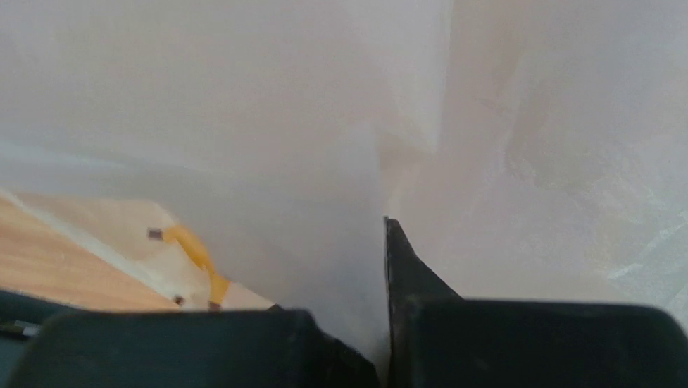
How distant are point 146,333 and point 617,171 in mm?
276

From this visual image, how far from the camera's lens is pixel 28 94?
10.13 inches

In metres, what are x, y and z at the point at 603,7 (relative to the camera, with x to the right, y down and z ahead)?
(0.146, -0.104, 0.239)

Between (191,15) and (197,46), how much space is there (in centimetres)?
1.6

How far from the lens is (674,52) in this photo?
0.792 ft

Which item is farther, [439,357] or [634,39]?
[634,39]

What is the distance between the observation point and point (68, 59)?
0.251m

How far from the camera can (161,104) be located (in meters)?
0.253

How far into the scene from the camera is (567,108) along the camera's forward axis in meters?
0.248

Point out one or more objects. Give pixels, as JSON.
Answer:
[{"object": "film", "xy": [566, 122]}]

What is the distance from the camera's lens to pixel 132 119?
256mm

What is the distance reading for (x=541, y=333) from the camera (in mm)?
32

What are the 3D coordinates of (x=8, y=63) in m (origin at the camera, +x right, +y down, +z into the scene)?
(-0.180, -0.070, 0.253)

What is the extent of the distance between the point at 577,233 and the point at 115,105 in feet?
0.886

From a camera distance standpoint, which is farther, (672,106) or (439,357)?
(672,106)

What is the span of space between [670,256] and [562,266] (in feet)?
0.209

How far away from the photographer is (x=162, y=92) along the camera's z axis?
0.828ft
